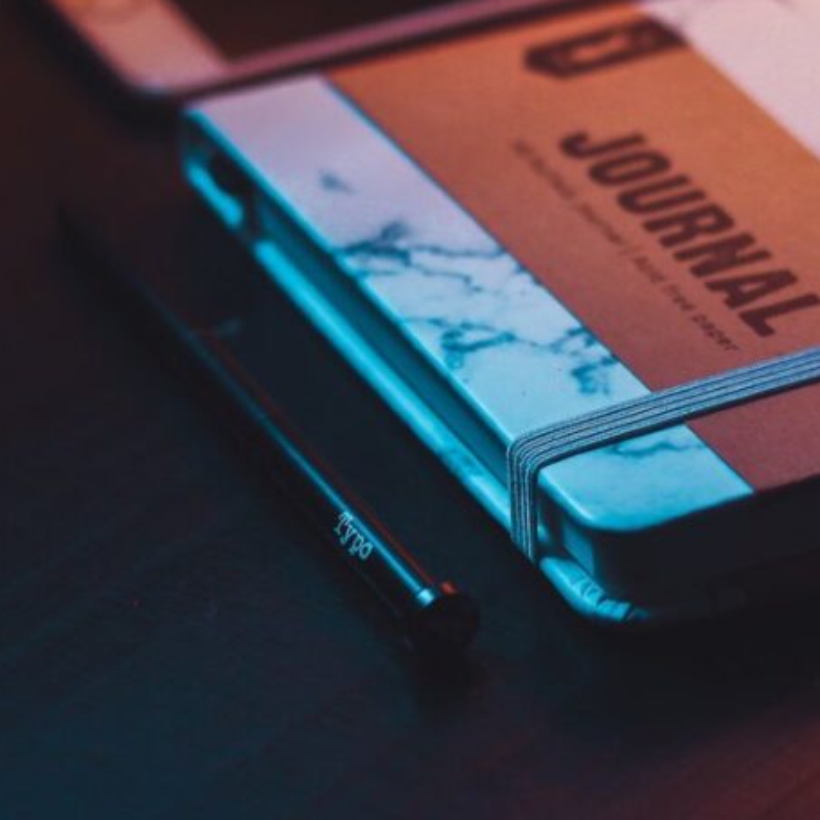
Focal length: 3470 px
Operator: distance from camera to pixel (344,294)?
a. 0.487 m b. 0.320 m
Robot: a.
Operator: how far apart pixel (27,247) and the black stylus pen @ (286,455)
a. 0.068 m b. 0.100 m
Robot: a.
Operator: For pixel (4,11) and the black stylus pen @ (286,455), which is farther from the camera?
a. the black stylus pen @ (286,455) b. pixel (4,11)
Robot: b.
